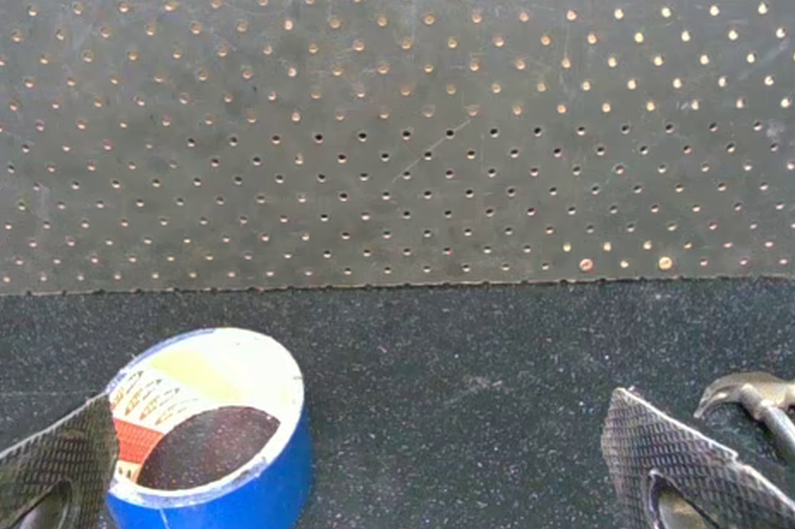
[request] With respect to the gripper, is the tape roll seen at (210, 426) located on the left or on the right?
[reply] left
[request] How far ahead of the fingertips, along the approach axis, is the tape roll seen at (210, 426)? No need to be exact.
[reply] 12 centimetres
